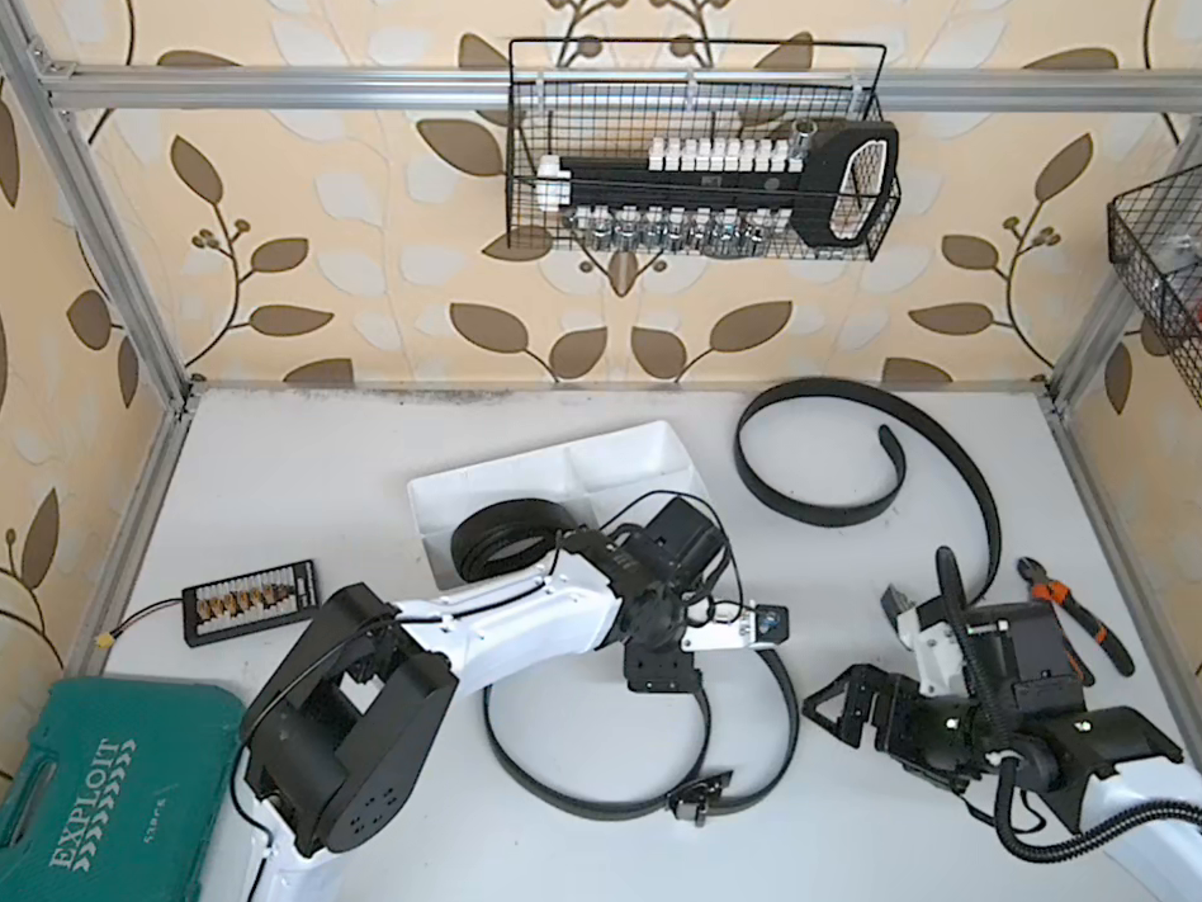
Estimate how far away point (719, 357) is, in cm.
122.1
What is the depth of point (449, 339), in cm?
120.2
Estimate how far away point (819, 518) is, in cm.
109.3
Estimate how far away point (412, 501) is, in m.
1.02
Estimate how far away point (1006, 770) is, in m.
0.61
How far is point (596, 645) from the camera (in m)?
0.67
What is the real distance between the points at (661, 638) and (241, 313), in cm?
71.3
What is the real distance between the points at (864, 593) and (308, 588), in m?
0.61
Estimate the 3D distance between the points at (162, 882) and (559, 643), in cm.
46.3
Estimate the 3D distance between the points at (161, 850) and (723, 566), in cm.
54.1
